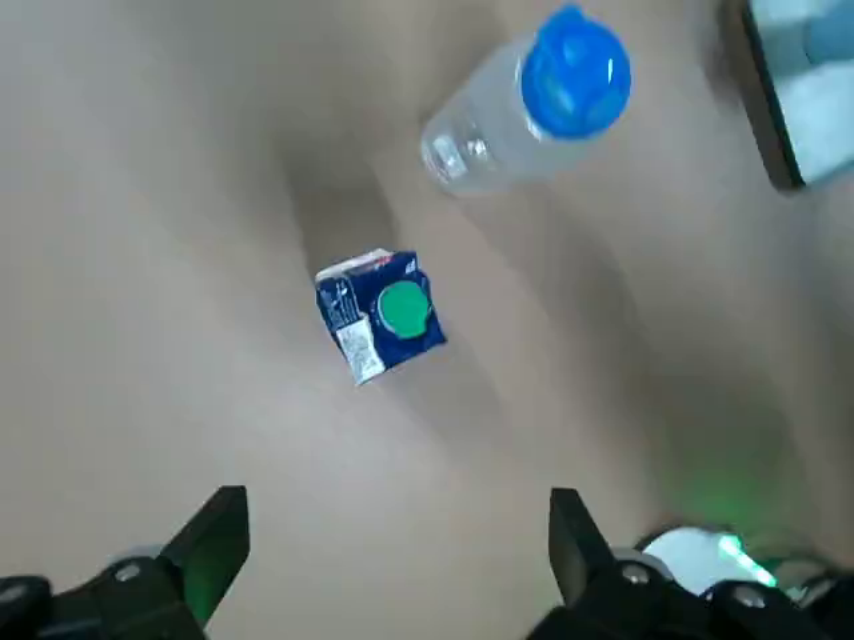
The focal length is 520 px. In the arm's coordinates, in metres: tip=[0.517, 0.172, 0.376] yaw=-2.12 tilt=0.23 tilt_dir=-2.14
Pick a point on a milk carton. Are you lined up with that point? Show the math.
Milk carton: at (379, 312)
Spot straight below the gripper: (356, 371)
Gap right in the image ≈ 0.015 m
Gap up in the image ≈ 0.036 m
Image right, in the arm's axes = (cos(yaw), sin(yaw)) = (cos(-2.12), sin(-2.12)) = (-0.522, -0.853)
Image up, in the arm's axes = (-sin(yaw), cos(yaw)) = (0.853, -0.522)
Move = gap right × image right + gap up × image up = 0.015 × (-0.522, -0.853) + 0.036 × (0.853, -0.522) = (0.023, -0.032) m
New position = tip + move = (0.517, 0.172) + (0.023, -0.032) = (0.540, 0.140) m
Distance to move = √(0.023² + (-0.032)²) = 0.039 m
Lined up (within 0.02 m)? 0.039 ≥ 0.02, so no
